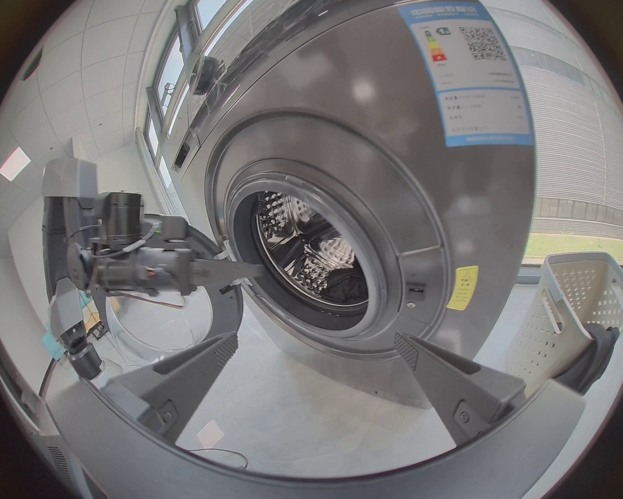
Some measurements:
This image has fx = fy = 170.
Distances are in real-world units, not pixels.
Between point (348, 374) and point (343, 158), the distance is 48.7 cm.
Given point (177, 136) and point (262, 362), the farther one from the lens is point (262, 362).
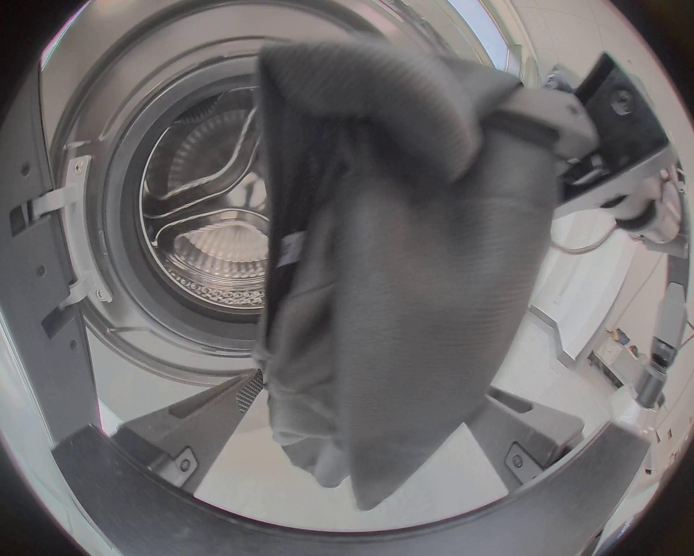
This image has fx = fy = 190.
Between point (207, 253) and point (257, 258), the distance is 12.8 cm.
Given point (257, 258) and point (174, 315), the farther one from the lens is point (257, 258).
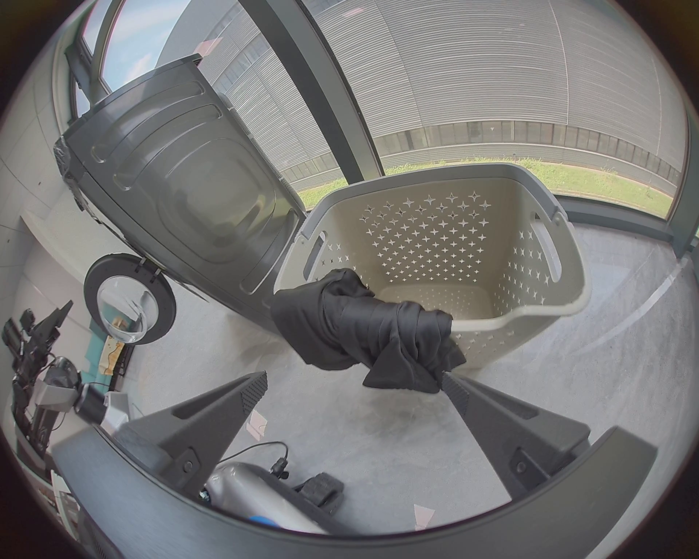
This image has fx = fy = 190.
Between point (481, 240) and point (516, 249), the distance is 8.5 cm.
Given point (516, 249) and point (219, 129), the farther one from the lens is point (219, 129).
